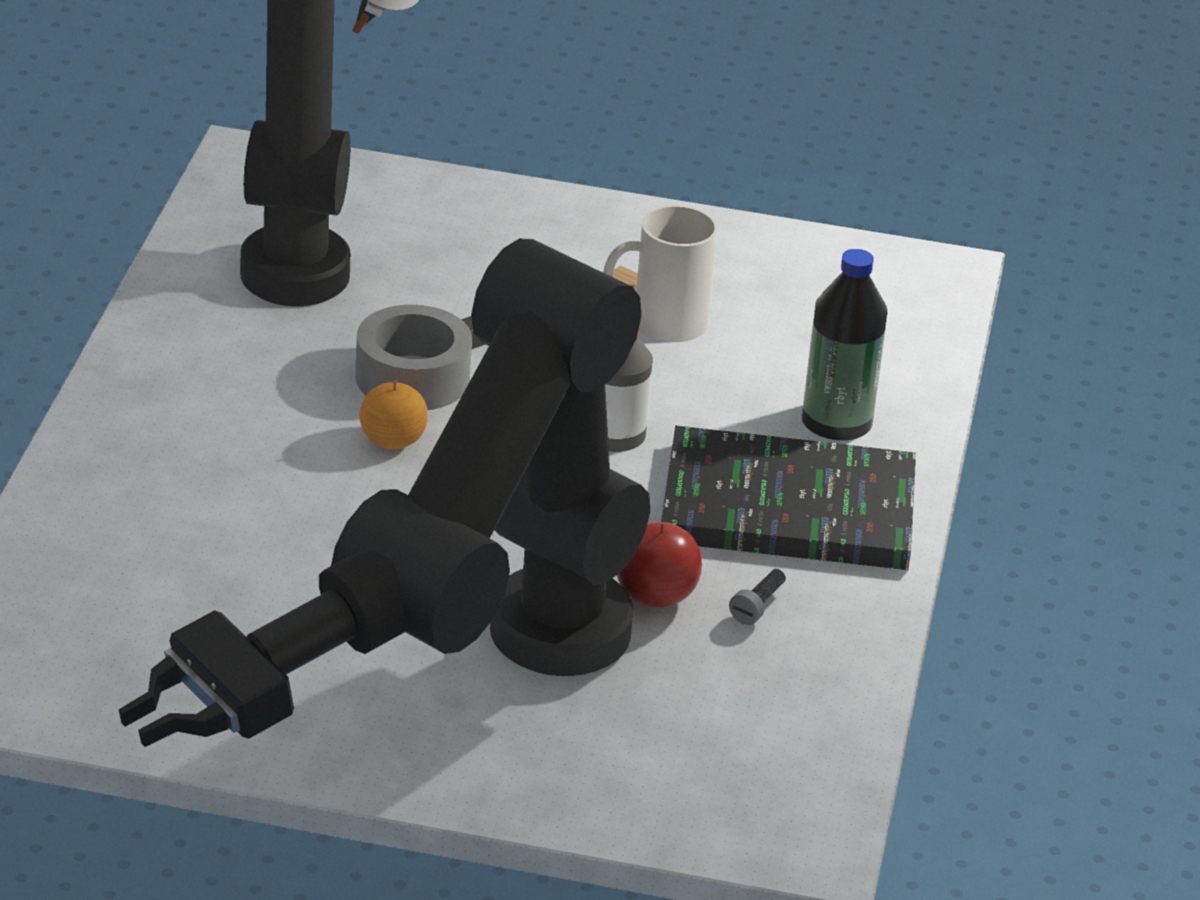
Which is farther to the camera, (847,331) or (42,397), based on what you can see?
(42,397)

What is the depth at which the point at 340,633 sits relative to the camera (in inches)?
108.71

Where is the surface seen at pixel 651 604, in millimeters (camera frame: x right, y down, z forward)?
(45, 135, 3208)

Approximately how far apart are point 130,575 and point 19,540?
4.35 inches

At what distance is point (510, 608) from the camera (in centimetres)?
315.9

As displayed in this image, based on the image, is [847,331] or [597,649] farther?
[847,331]

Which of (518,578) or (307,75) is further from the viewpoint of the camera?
(307,75)

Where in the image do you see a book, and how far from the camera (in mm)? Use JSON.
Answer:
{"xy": [792, 497], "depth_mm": 3341}

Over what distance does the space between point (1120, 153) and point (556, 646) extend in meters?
2.33

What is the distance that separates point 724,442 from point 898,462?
0.532 ft

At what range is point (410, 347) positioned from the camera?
3516mm

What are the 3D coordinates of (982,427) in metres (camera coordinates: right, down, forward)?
(0.486, -0.029, 4.661)

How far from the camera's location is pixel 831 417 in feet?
11.29

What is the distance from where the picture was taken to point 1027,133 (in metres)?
5.27

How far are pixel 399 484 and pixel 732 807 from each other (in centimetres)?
51.5

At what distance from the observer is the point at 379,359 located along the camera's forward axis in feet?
11.25

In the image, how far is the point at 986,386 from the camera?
4736 mm

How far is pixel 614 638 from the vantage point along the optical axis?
123.65 inches
